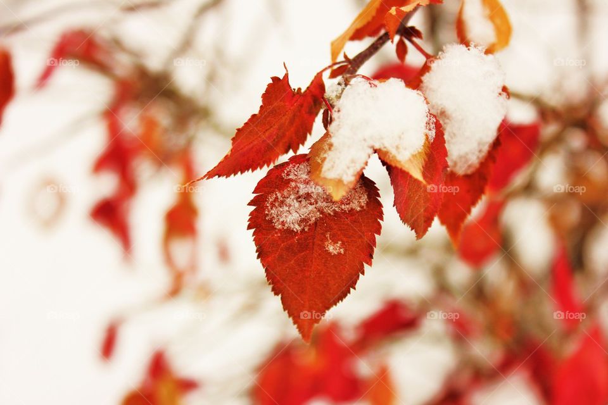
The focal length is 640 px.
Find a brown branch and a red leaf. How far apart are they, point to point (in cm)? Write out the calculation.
Brown branch: pixel (375, 47), depth ~ 18.5 cm
Red leaf: pixel (312, 239), depth ~ 17.5 cm
Difference in the image plane ~ 5.8 cm
Depth difference = 18.5 - 17.5 = 1.0 cm
Straight-line distance = sqrt(difference in the image plane**2 + depth difference**2) = sqrt(5.8**2 + 1.0**2) = 5.9 cm
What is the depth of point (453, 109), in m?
0.191
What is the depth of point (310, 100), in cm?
17.7
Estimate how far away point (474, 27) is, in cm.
20.0
